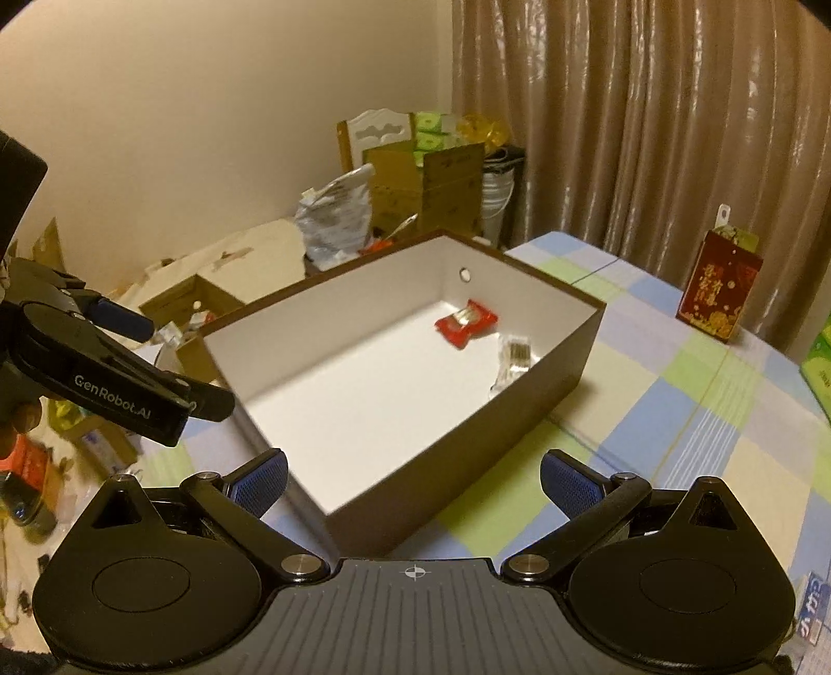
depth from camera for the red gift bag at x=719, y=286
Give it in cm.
46.8 cm
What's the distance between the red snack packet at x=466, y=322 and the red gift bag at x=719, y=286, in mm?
430 mm
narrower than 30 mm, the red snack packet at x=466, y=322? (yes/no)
no
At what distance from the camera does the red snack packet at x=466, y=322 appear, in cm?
51.0 cm
